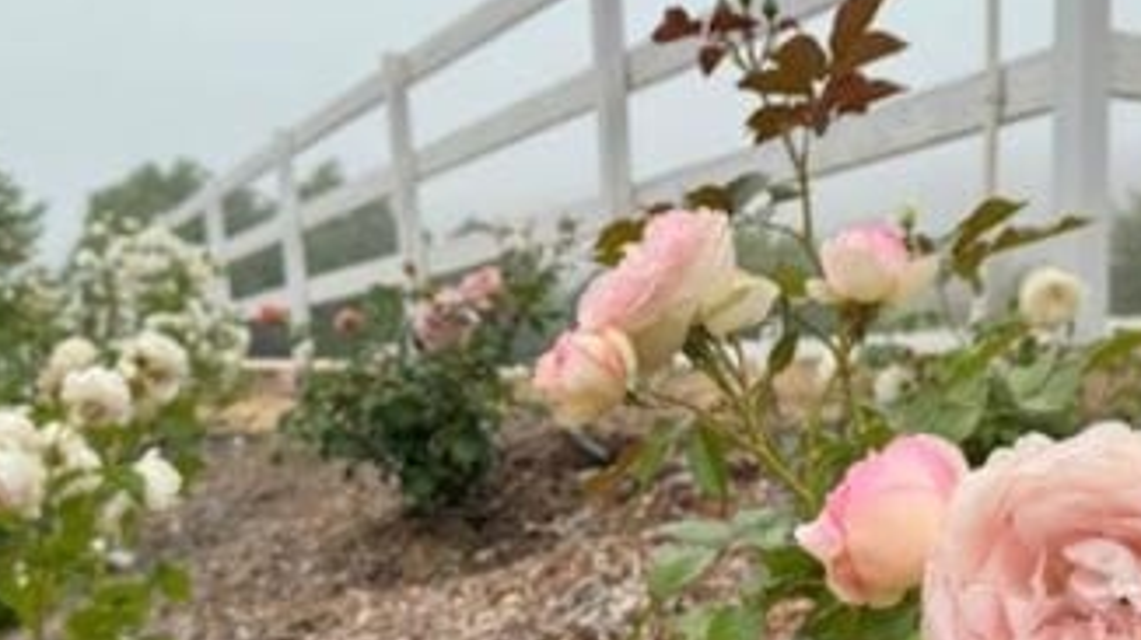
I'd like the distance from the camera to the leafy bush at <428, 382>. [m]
I'd say 3.91 metres.
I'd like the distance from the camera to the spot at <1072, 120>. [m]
I'd say 3.61 metres.
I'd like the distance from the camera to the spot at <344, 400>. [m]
I'd say 4.01 metres.
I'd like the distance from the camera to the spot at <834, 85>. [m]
I'd say 1.36 metres.
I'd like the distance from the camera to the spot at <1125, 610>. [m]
I'd say 0.99 metres.
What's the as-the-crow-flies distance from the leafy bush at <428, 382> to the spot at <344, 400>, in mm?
The distance is about 237 millimetres.
